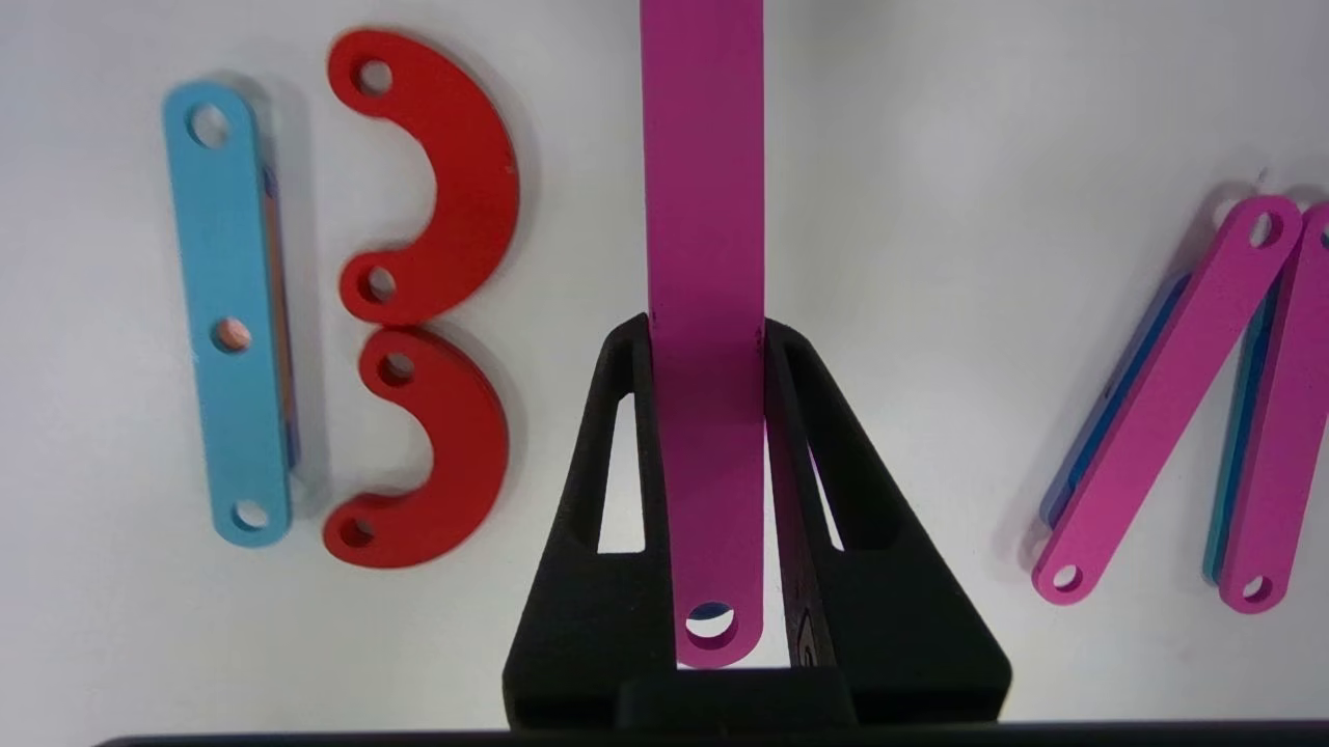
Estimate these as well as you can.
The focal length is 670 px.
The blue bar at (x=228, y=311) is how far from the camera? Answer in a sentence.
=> From where the picture was taken, the blue bar at (x=228, y=311) is about 0.166 metres away.
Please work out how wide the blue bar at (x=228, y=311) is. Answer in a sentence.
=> The span of the blue bar at (x=228, y=311) from edge to edge is 0.022 metres.
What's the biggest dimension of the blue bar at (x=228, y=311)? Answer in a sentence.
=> At full length, the blue bar at (x=228, y=311) measures close to 0.119 metres.
